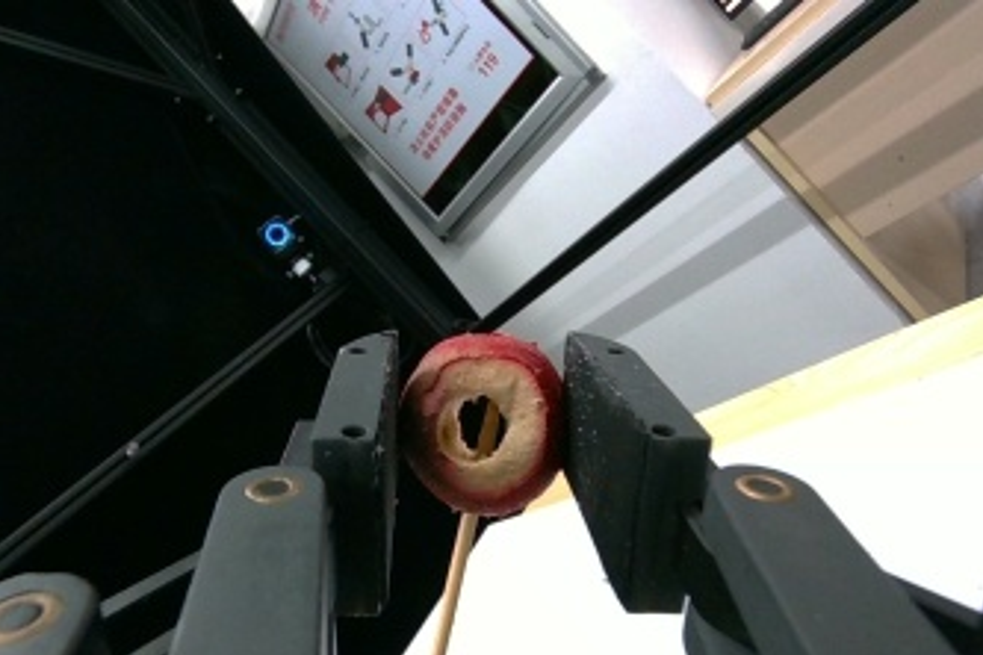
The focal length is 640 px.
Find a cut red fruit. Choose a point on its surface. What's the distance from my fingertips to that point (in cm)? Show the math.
Where the fingertips would meet: at (483, 390), depth: about 11.2 cm
Cut red fruit: at (479, 370), depth: about 10.7 cm
Forward = object depth - fingertip depth = 10.7 - 11.2 = -0.5 cm
Right of the fingertips: about -0.1 cm
Down from the fingertips: about -0.4 cm
Straight-line distance = sqrt(forward^2 + right^2 + down^2) = sqrt((-0.5)^2 + (-0.1)^2 + (-0.4)^2) = 0.6 cm
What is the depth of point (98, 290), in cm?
134.6
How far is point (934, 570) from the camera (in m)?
0.237
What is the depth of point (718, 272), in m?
1.532
